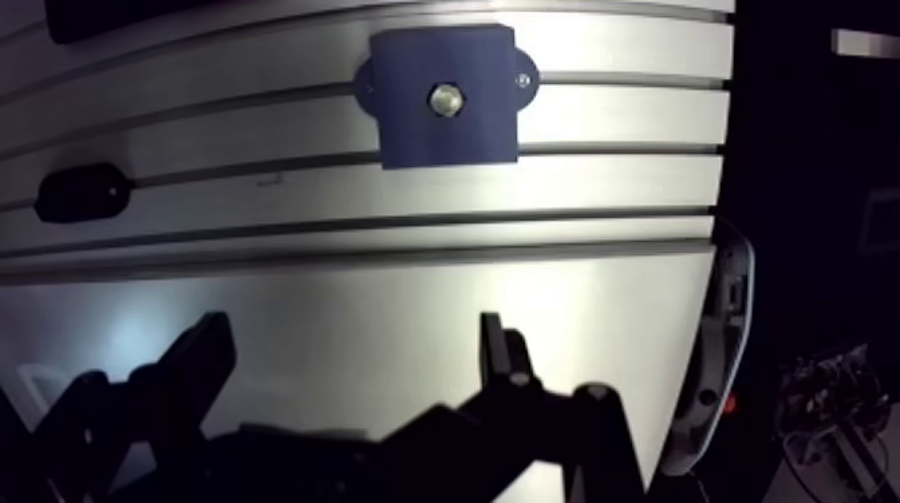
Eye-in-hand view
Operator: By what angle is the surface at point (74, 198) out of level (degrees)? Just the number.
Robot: 9
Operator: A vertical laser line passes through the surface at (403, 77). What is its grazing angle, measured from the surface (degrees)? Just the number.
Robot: 87
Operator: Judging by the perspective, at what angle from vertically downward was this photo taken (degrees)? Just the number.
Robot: 24
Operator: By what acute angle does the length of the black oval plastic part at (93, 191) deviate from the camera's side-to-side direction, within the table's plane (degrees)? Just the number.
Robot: 3
